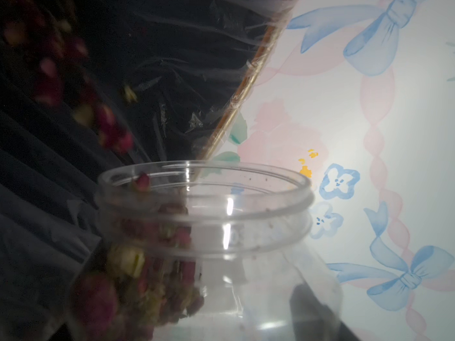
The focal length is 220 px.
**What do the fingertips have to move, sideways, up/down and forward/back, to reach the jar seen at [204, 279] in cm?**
0.1 to the left / 2.3 up / 1.2 back

